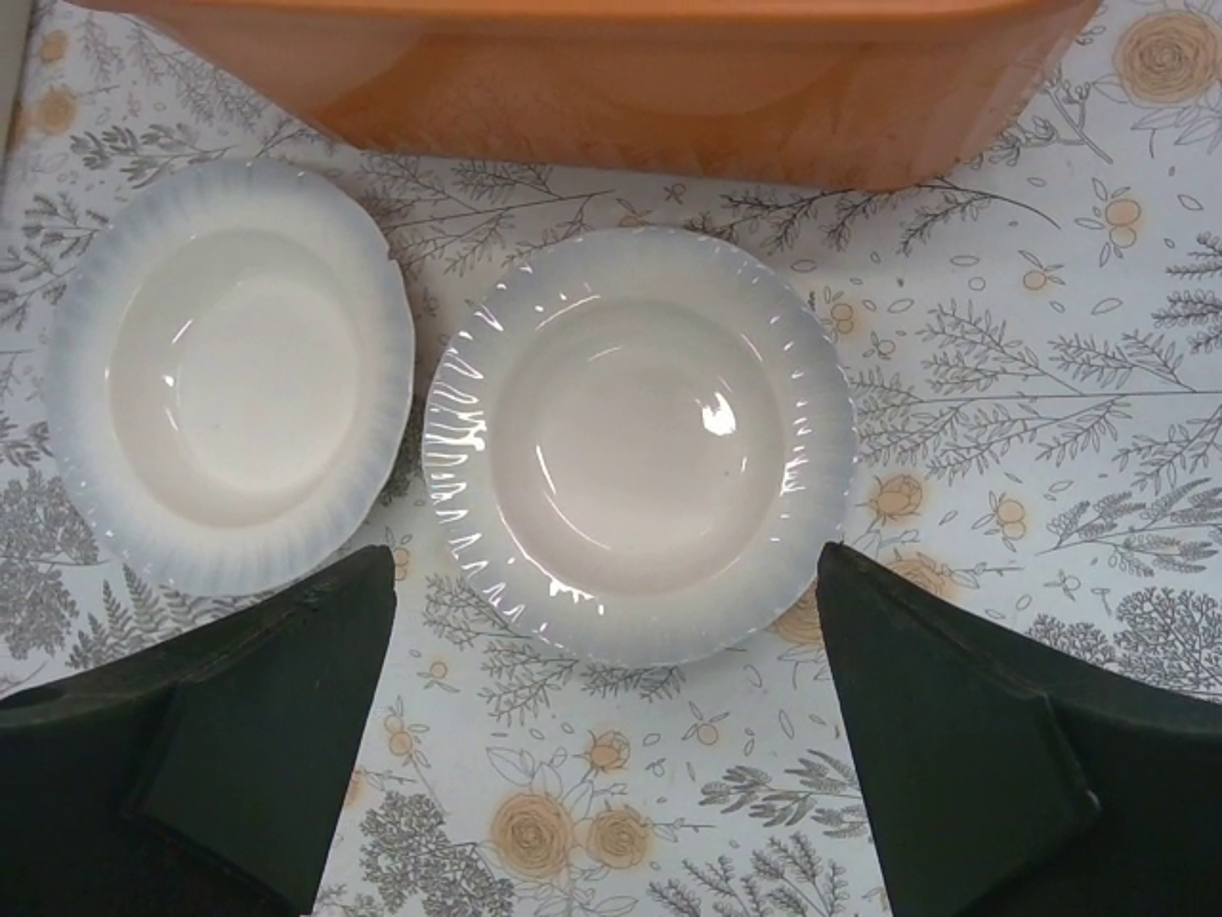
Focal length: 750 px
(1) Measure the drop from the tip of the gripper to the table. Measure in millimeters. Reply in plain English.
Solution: I'd estimate 193 millimetres.
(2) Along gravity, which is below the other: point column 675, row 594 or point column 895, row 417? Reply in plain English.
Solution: It's point column 895, row 417.
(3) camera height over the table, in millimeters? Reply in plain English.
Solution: The camera is at 339 millimetres.
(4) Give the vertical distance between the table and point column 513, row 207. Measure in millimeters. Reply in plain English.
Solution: Its height is 0 millimetres.
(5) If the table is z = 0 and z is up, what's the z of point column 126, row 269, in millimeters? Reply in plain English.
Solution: It's 35 millimetres up.
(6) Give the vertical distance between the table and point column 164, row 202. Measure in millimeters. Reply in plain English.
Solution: Its height is 40 millimetres.
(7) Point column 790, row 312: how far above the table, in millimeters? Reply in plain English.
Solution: It's 36 millimetres up.
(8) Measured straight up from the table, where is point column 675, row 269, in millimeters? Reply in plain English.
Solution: It's 34 millimetres up.
